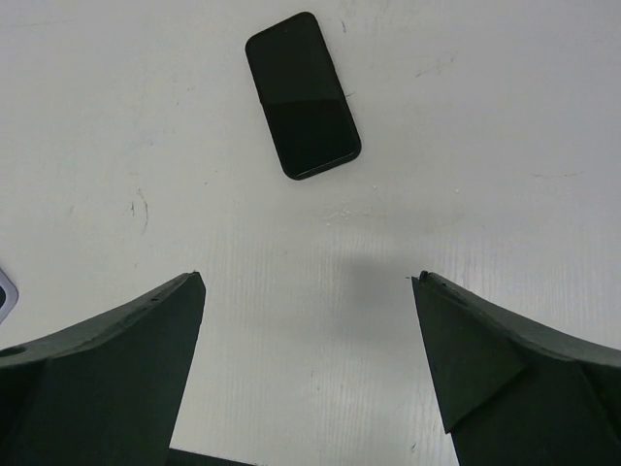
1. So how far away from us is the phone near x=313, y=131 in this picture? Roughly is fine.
around 34cm
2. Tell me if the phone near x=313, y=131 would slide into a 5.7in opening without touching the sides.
yes
